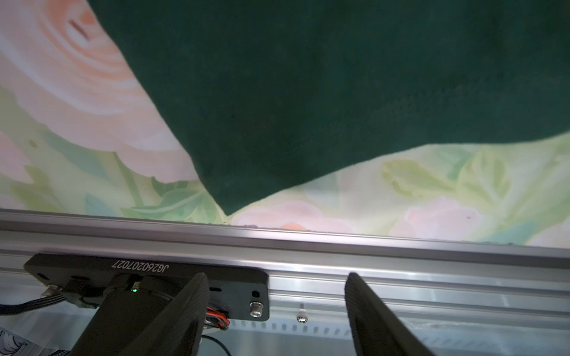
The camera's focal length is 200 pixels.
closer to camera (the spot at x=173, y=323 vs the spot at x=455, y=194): spot at x=173, y=323
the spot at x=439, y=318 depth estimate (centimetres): 17.0
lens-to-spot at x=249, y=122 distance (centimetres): 8.5
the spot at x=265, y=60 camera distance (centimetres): 7.2
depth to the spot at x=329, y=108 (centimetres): 7.9
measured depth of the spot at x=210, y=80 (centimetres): 7.7
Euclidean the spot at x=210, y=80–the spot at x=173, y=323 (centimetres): 8.1
